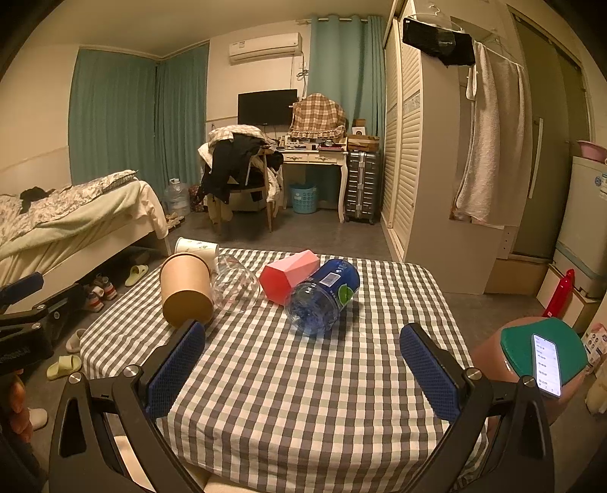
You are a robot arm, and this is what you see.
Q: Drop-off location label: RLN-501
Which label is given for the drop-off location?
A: The drop-off location is labelled RLN-501.
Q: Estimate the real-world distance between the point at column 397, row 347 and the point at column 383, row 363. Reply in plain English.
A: The real-world distance between the point at column 397, row 347 and the point at column 383, row 363 is approximately 1.5 inches.
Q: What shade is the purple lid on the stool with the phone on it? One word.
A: Green
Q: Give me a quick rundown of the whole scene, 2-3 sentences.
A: It's a lived-in bedroom with a bed on the left, a cluttered desk and monitor at the back, and teal curtains. Up front, a checkered cloth holds a few cups and a plastic bottle lying on its side, with two gripper jaws reaching in from the bottom. A towel hangs on the right, near a stool with a phone on it.
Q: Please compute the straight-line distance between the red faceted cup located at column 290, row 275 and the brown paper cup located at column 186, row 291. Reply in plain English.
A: In the real scene, the red faceted cup located at column 290, row 275 and the brown paper cup located at column 186, row 291 are separated by 5.9 inches, point to point.
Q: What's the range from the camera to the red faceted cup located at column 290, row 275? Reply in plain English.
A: The red faceted cup located at column 290, row 275 sits 13.4 inches from the camera.
